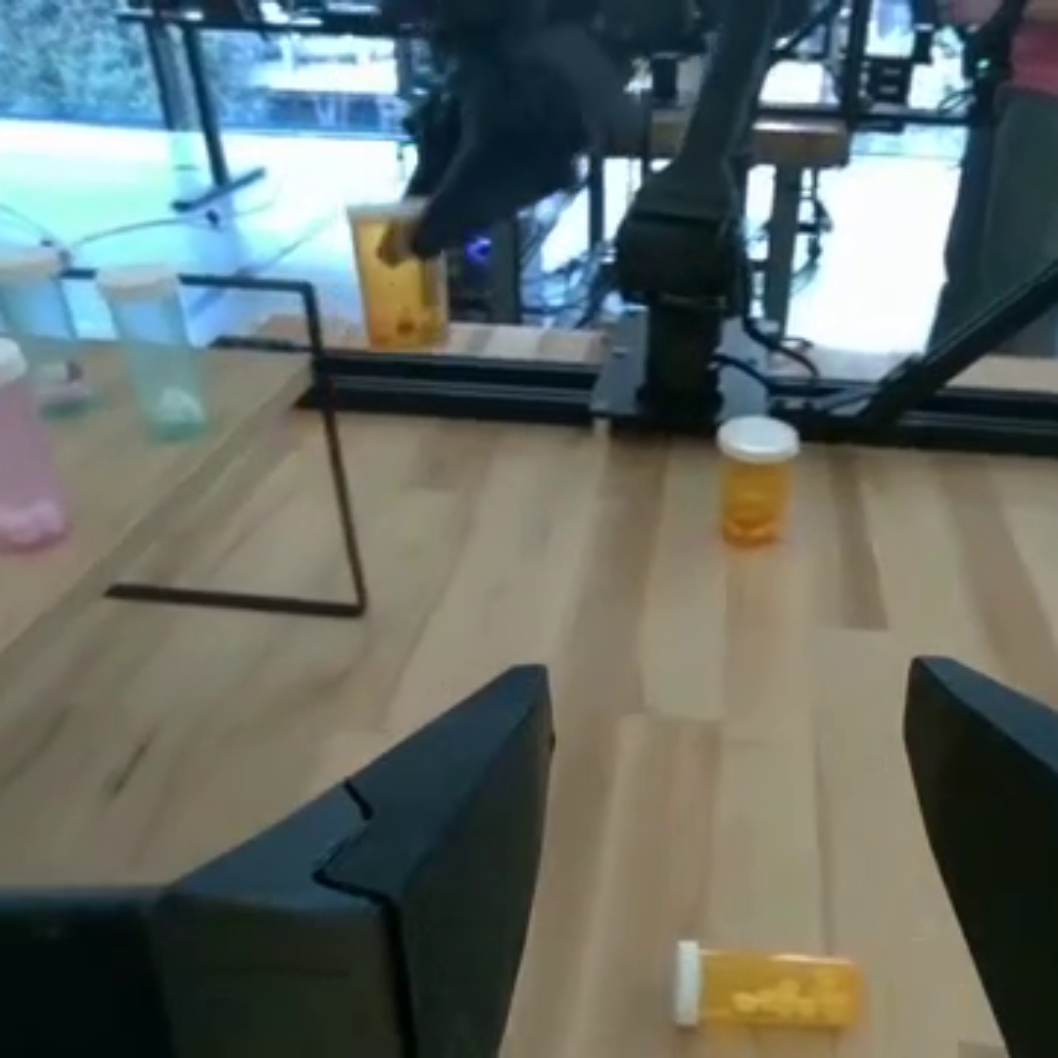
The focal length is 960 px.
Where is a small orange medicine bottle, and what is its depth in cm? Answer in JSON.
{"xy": [736, 985], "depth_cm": 32.4}
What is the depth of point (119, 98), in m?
4.128
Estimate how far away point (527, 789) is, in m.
0.091
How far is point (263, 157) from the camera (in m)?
4.164
